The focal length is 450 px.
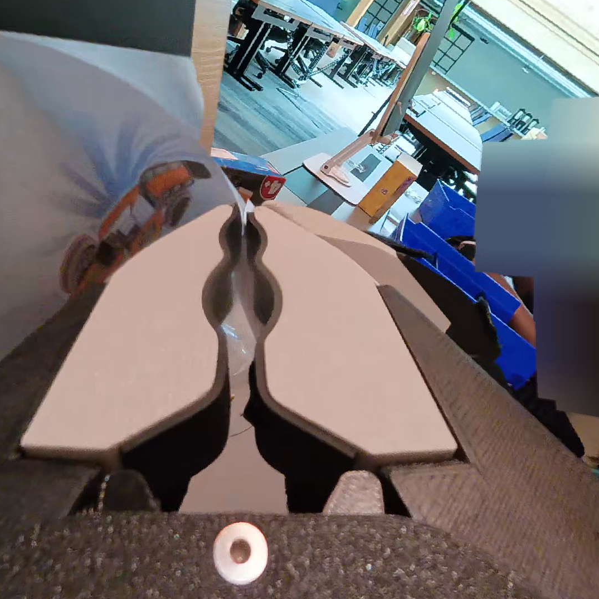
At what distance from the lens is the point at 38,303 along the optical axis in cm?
11.6

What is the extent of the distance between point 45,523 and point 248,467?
1.149ft

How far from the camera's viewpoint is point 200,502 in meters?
0.342

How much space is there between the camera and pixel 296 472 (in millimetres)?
77

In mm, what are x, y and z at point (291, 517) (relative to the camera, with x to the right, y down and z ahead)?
(-2, 25, 56)

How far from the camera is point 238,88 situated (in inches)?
144.77

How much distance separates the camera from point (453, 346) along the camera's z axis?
3.43 inches

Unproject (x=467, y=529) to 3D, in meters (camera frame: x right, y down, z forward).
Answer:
(0.020, 0.027, 0.062)

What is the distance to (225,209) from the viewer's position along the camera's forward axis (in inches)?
4.65

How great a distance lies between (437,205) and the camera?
4.249 ft

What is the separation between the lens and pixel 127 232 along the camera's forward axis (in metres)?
0.132

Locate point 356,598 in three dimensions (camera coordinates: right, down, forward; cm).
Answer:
(0.5, 3.0, 5.1)

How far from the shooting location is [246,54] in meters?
3.736
